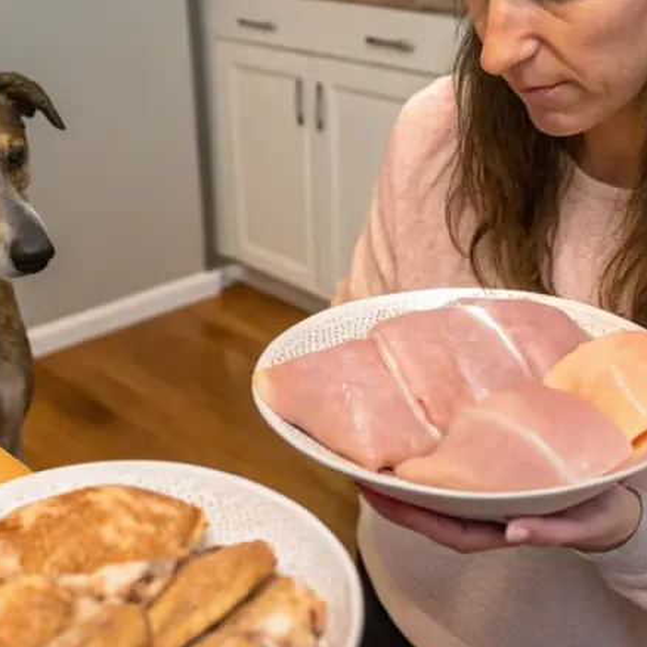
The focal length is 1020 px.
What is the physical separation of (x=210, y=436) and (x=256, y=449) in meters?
0.14

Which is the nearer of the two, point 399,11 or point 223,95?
point 399,11

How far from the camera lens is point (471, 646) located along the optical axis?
1043 millimetres

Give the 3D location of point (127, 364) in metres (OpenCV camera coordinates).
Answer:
(-0.57, 0.12, 2.97)

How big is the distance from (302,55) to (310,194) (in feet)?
1.35

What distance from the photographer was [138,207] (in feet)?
10.1

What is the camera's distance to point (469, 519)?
2.10ft

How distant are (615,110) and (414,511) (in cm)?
43

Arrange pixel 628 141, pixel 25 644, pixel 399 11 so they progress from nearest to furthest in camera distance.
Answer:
pixel 25 644
pixel 628 141
pixel 399 11

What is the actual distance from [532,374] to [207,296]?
2711mm

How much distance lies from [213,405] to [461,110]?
1.80m

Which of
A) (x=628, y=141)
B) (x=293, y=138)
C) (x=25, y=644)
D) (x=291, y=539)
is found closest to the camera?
(x=25, y=644)

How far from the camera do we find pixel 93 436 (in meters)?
2.61

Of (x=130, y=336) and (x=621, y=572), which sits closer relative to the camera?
(x=621, y=572)

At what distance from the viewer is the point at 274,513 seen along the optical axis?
0.67 meters

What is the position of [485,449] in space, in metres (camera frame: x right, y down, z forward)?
(0.10, 0.07, 0.61)

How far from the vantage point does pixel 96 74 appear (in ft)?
9.22

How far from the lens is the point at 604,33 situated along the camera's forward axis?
0.80m

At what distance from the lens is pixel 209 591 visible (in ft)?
1.90

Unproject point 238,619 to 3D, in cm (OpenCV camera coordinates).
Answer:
(-5, 16, 57)

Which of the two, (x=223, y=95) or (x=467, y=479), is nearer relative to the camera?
(x=467, y=479)

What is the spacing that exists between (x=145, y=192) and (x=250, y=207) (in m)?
0.34

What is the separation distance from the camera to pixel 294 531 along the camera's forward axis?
65 centimetres
